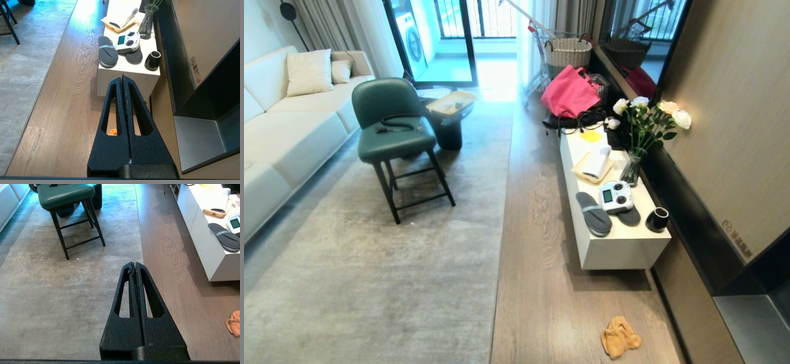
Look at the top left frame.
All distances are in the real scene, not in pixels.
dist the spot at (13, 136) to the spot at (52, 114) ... 28.9 cm
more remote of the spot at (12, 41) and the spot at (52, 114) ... the spot at (12, 41)
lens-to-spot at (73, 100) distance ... 131.0 cm
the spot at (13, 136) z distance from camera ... 107.1 cm
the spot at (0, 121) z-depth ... 111.7 cm
